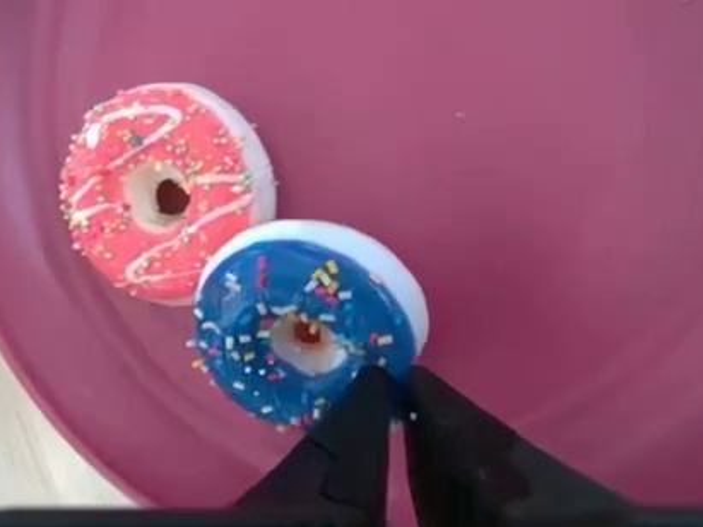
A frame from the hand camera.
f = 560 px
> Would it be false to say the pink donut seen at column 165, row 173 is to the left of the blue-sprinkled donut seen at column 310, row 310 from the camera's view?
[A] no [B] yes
A
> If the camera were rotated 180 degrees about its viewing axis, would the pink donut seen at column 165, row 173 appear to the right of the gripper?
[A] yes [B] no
A
